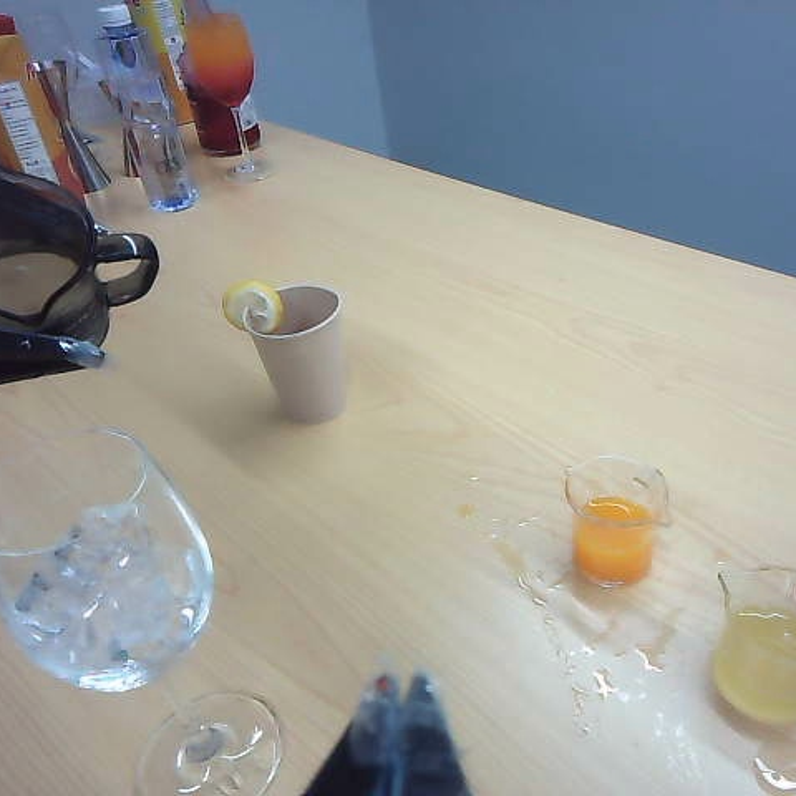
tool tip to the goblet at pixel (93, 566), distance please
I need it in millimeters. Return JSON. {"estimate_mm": 243}
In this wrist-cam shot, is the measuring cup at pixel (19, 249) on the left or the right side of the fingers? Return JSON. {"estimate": "left"}
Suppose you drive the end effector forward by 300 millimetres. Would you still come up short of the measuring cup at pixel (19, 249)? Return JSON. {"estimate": false}
